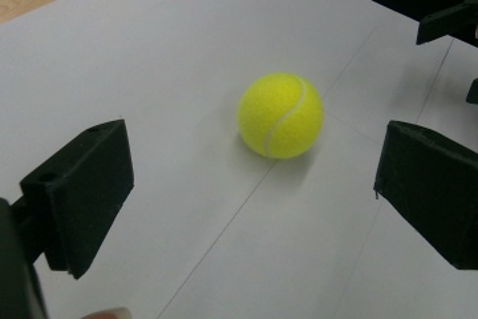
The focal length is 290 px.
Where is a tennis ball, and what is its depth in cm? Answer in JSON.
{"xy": [280, 114], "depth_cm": 20.0}
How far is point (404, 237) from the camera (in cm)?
22.9
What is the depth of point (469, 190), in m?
0.065
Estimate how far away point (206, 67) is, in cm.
29.8
